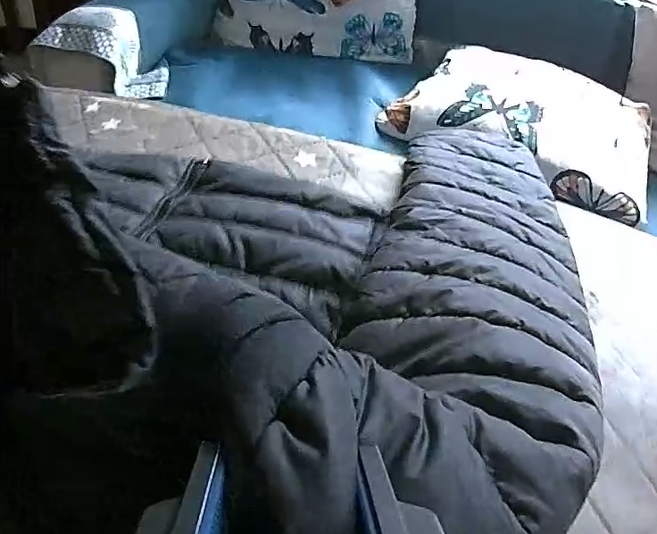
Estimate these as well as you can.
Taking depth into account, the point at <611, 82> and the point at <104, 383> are 57 inches apart.
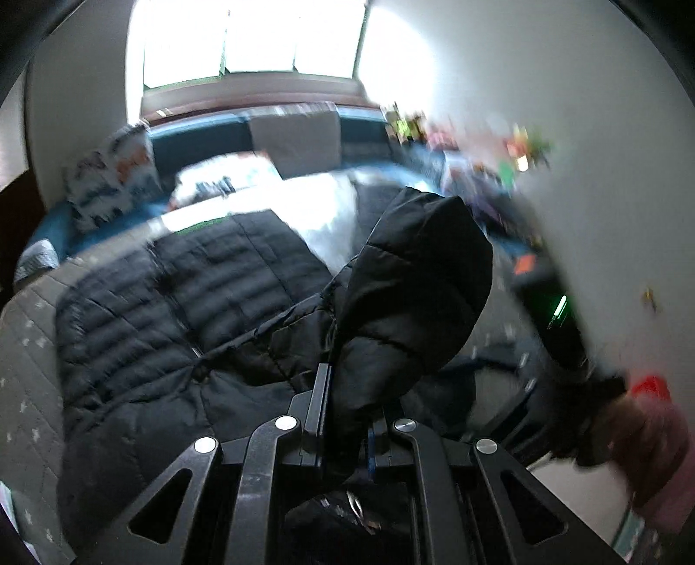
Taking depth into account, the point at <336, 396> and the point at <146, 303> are 12 inches apart.
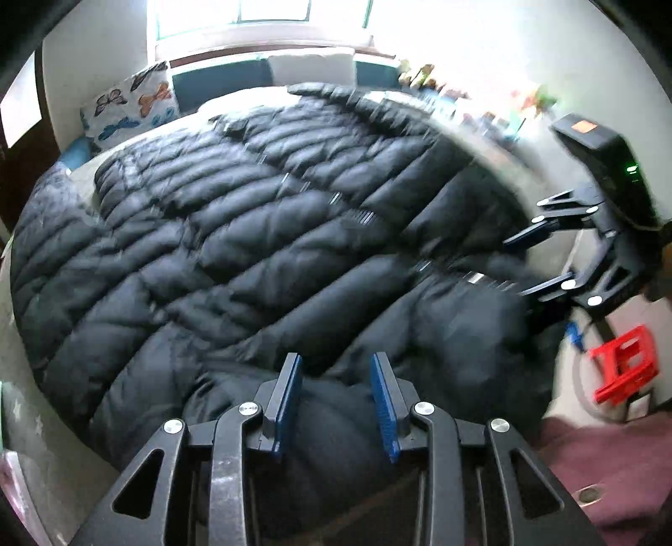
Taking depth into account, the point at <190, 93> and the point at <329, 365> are 76 inches apart.
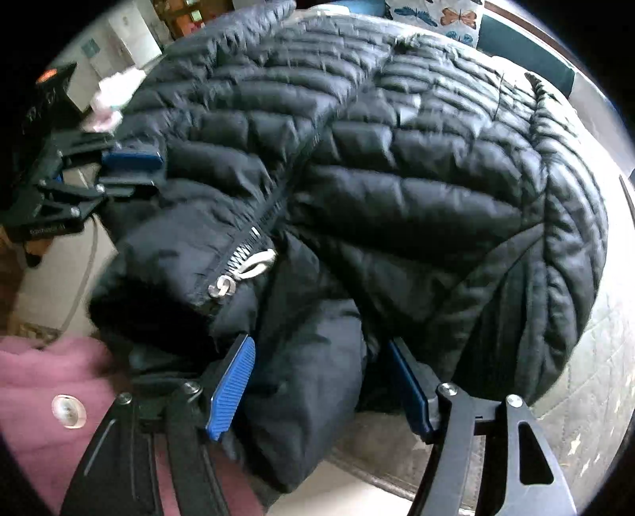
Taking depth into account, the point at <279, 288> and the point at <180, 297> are 2 inches apart.
